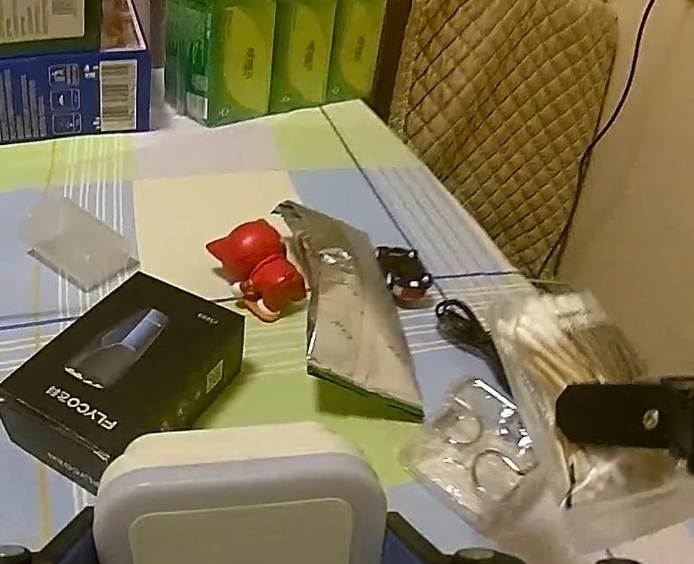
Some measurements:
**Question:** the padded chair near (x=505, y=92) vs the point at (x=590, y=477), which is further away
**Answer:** The padded chair near (x=505, y=92) sits farther back.

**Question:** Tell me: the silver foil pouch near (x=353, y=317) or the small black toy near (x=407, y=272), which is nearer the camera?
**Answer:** The silver foil pouch is nearer.

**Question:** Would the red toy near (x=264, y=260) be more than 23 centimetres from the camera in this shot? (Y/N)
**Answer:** Y

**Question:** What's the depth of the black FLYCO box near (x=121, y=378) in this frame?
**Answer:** 31.8 centimetres or so.

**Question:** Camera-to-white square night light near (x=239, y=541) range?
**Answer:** Maybe 12.3 centimetres.

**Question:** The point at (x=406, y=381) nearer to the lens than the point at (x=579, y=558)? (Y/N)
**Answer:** N

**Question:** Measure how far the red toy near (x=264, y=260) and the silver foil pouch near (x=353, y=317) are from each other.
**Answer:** The distance is about 8.6 centimetres.

